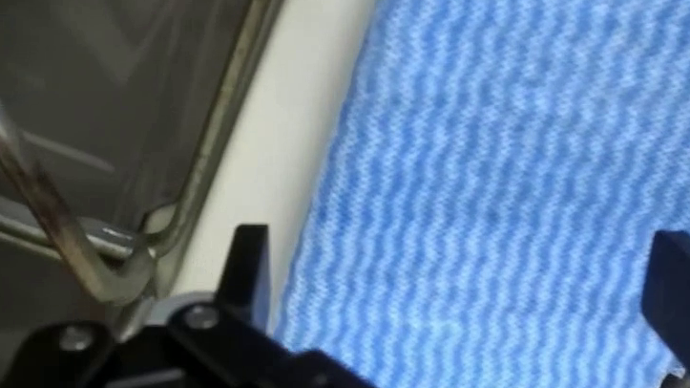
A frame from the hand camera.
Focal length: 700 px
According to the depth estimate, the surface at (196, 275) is 23 centimetres from the camera.
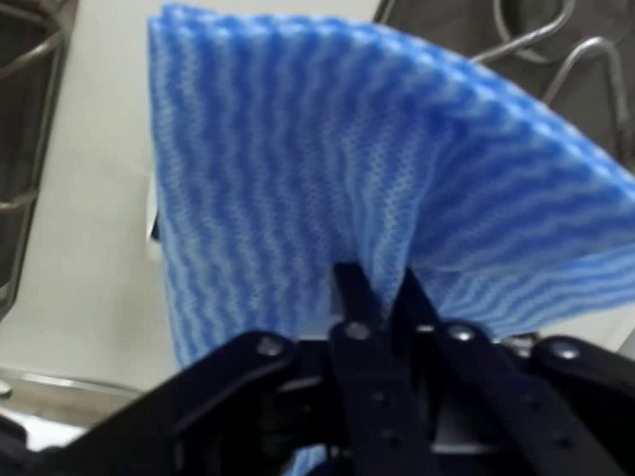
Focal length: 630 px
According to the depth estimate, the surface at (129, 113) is 38 centimetres from the camera.
